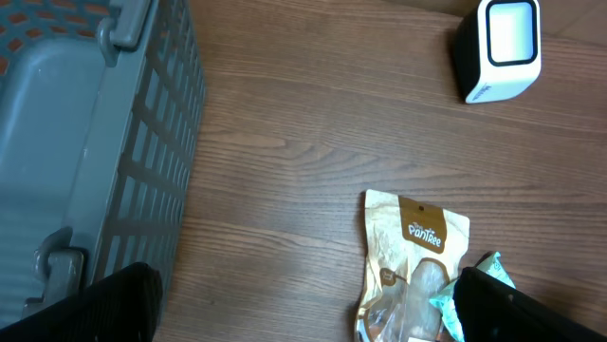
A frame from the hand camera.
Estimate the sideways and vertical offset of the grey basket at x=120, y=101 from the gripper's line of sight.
Shift 8.7 centimetres to the left and 3.8 centimetres up.
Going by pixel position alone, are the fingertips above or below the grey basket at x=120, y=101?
In the photo, the fingertips are below the grey basket at x=120, y=101.
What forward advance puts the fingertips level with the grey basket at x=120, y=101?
Roughly 7.5 centimetres.
